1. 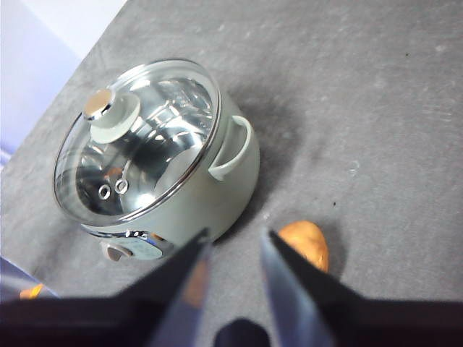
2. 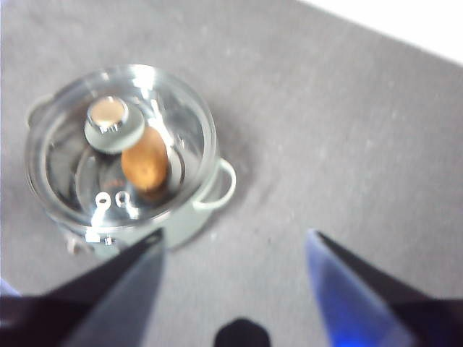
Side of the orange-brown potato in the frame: left.
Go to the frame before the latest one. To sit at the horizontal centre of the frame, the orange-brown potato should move left.
